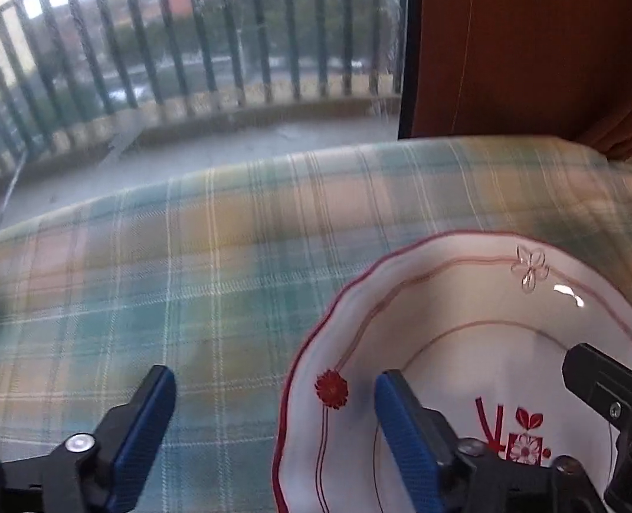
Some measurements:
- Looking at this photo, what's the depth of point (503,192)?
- I'd estimate 21.4 centimeters.
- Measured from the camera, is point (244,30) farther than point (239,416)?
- yes
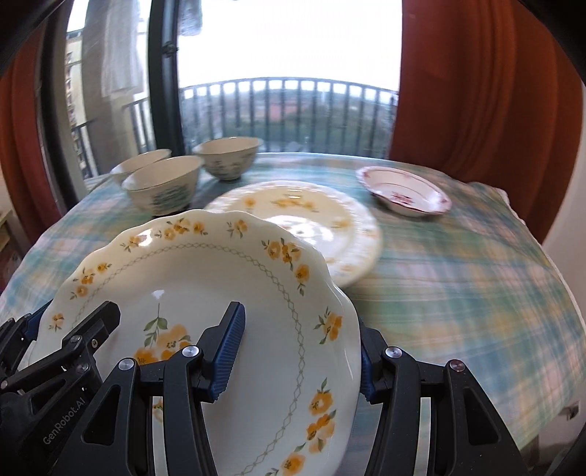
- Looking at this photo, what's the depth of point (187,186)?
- I'd estimate 25.9 centimeters.
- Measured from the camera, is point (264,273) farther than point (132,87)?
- no
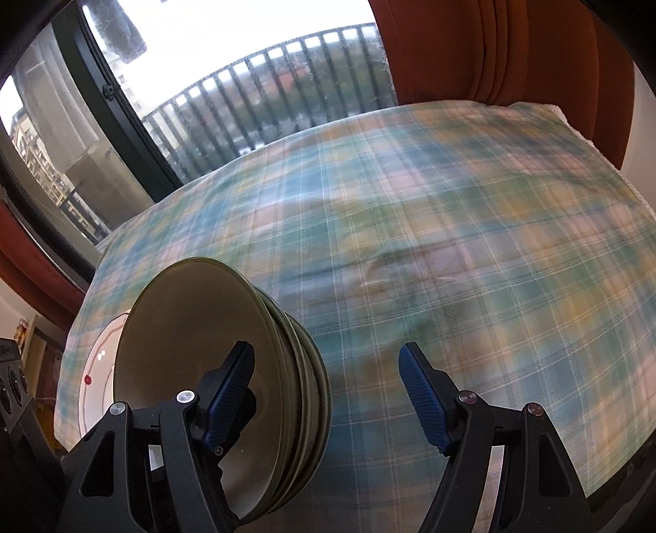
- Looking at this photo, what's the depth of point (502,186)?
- I'd estimate 22.4 centimeters.
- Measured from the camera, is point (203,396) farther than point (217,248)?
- no
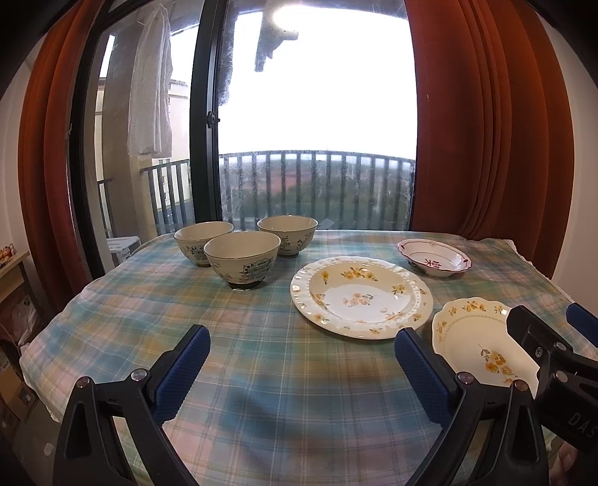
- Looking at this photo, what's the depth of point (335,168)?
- I'd estimate 70.4 centimeters.
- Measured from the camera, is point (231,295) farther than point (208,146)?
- no
